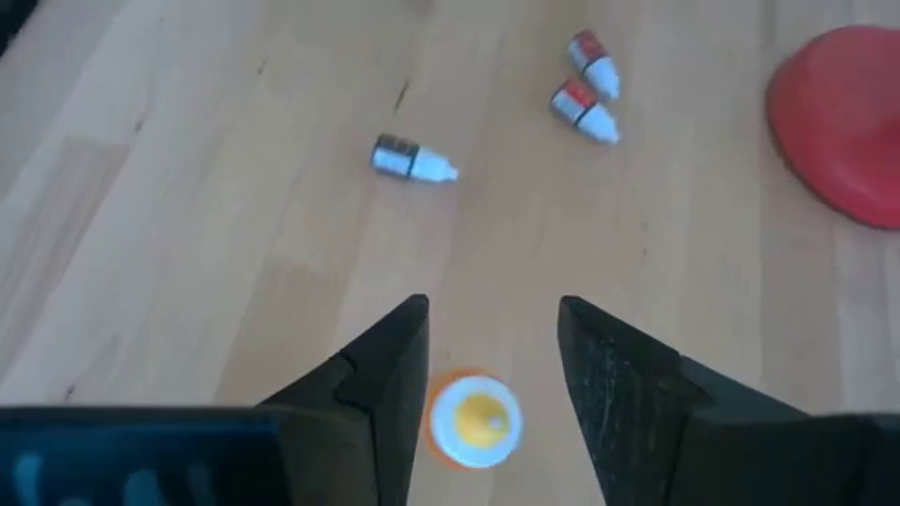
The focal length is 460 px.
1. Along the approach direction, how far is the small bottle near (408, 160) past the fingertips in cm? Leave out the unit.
15.6
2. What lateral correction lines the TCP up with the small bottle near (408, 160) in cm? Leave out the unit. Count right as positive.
-3.4
